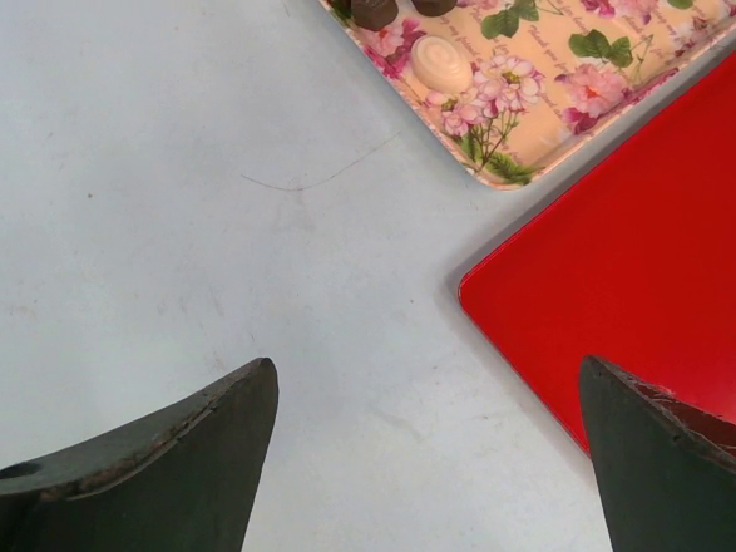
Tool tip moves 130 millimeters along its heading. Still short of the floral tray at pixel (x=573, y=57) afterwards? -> Yes.
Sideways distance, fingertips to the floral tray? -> 82 millimeters to the right, roughly.
